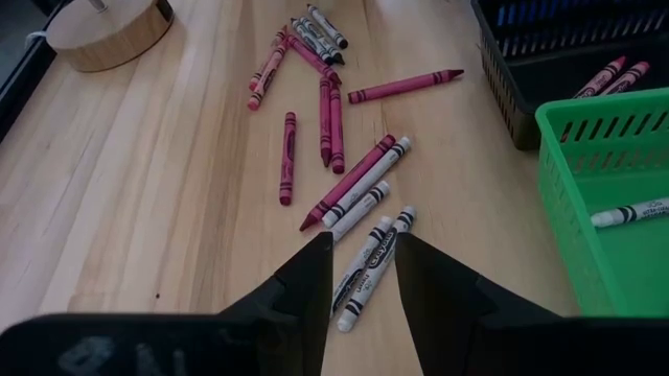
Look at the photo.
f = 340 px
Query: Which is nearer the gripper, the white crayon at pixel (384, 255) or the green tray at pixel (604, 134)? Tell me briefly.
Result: The white crayon is nearest.
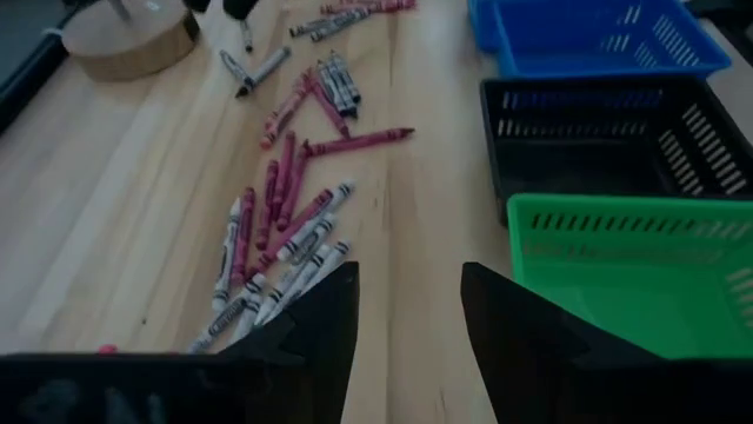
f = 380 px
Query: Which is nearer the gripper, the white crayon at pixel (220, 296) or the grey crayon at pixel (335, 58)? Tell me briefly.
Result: The white crayon is nearest.
